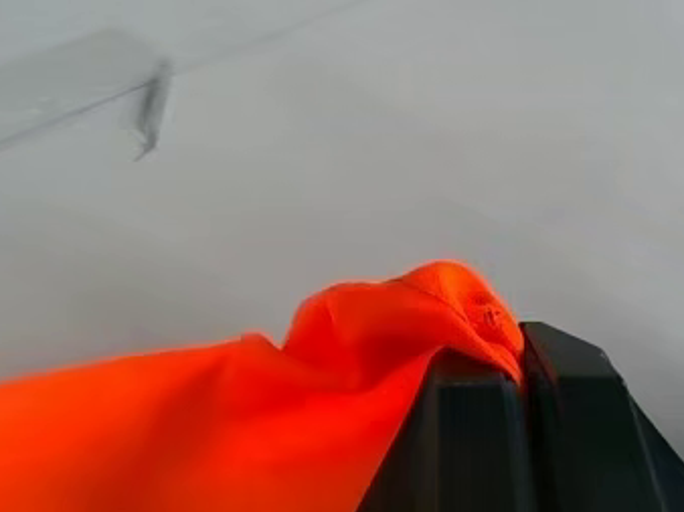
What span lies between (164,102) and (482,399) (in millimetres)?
224

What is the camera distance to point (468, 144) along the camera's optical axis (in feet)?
1.014

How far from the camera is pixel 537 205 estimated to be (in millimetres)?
293

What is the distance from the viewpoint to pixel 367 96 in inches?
12.32

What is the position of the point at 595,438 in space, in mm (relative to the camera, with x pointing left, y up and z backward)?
(-22, -16, -67)

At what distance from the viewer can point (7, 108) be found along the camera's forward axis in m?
0.253

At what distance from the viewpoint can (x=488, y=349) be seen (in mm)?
84

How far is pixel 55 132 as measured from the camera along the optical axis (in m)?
0.251

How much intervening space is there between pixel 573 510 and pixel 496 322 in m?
0.030

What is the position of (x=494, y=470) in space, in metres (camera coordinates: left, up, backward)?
(-0.013, -0.018, -0.065)

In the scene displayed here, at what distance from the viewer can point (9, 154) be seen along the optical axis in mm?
240

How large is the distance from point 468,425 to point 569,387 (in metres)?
0.011

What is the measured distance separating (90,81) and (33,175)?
49 mm

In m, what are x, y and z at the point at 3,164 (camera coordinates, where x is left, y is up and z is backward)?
(0.094, 0.025, -0.236)

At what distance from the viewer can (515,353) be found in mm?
84

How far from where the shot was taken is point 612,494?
0.204 ft
